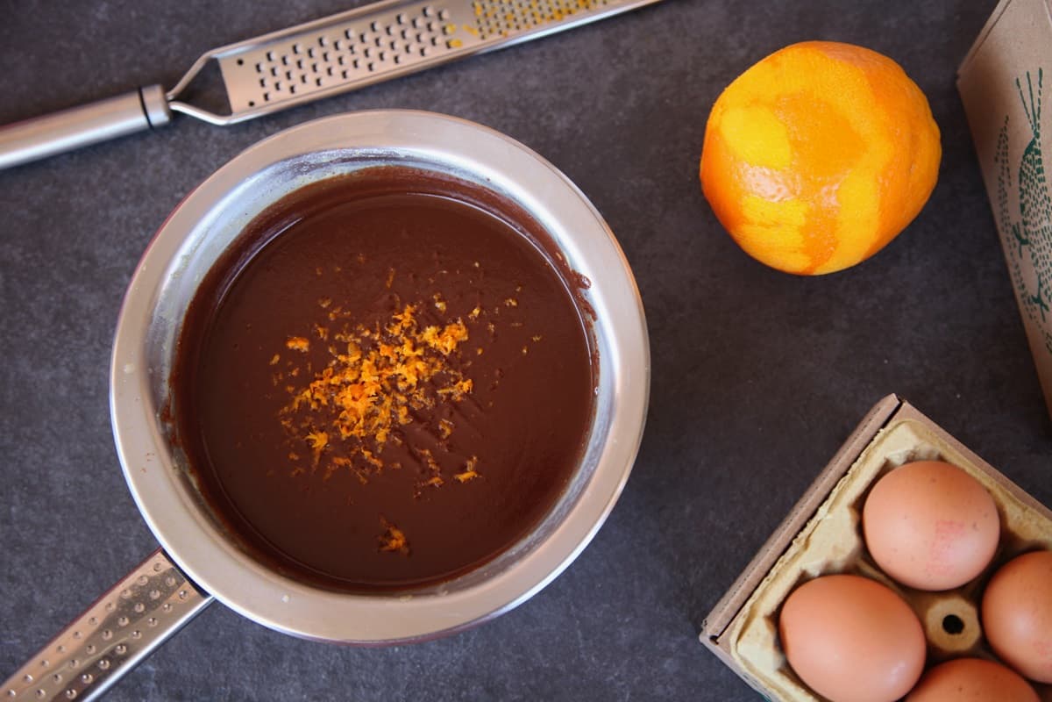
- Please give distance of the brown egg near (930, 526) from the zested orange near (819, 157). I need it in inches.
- roughly 5.0 inches
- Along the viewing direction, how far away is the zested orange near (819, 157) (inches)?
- The depth is 16.0 inches.
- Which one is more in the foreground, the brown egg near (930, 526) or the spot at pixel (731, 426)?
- The brown egg near (930, 526) is nearer.
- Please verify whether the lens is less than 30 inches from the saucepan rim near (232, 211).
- yes
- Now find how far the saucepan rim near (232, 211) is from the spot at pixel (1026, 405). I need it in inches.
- The distance is about 12.0 inches.
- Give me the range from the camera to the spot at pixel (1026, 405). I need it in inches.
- Depth: 18.2 inches.
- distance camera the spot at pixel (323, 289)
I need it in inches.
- I'd estimate 16.7 inches.
